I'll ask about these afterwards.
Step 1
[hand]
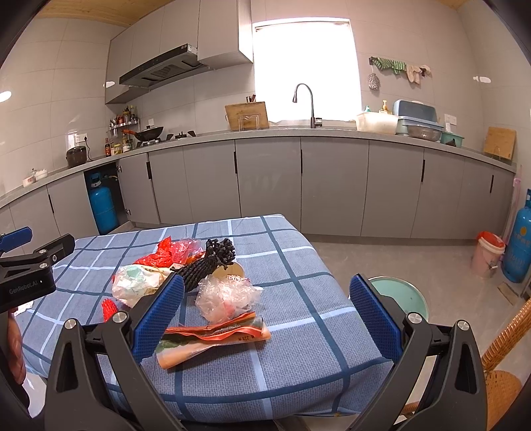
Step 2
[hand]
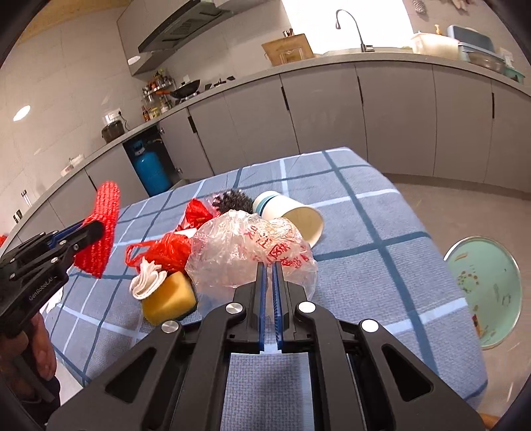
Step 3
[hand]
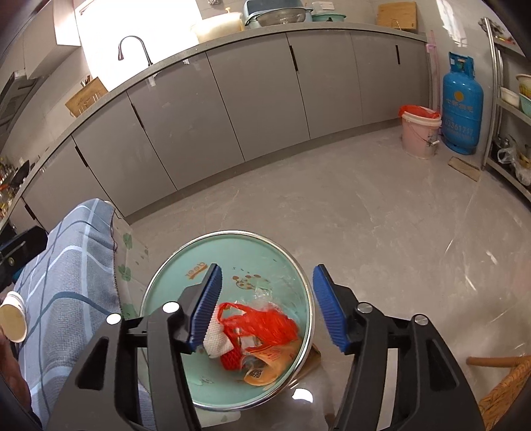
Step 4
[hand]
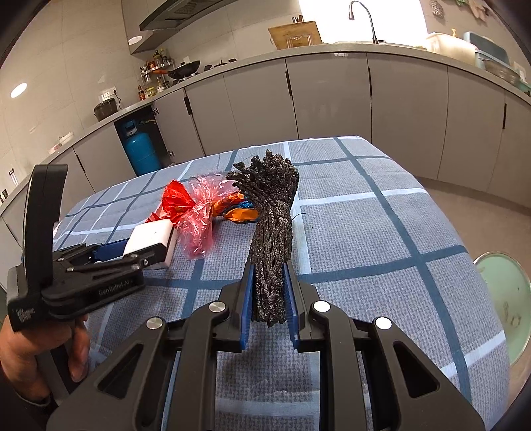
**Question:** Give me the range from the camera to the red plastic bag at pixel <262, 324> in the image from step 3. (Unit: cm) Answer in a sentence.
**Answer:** It's about 27.4 cm away.

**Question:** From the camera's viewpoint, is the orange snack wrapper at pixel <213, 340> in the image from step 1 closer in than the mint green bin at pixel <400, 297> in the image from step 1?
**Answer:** Yes

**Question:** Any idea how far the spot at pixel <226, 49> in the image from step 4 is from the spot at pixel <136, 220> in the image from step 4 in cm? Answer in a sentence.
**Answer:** It comes to 184.0 cm.

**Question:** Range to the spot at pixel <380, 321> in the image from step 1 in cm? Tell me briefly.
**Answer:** Maybe 7.2 cm.

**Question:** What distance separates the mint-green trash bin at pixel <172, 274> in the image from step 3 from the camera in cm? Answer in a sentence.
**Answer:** It's about 26.1 cm away.

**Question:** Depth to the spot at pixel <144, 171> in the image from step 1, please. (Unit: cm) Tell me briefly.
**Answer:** Roughly 150.0 cm.

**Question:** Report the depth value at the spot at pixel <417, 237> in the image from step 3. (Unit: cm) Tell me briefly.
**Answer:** Looks like 58.7 cm.

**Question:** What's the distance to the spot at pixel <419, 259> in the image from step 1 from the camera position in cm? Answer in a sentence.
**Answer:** It's 108.9 cm away.

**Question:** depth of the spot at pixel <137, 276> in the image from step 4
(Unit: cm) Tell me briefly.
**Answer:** Roughly 12.2 cm.

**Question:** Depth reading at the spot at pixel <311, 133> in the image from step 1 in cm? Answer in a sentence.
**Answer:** The depth is 111.4 cm.

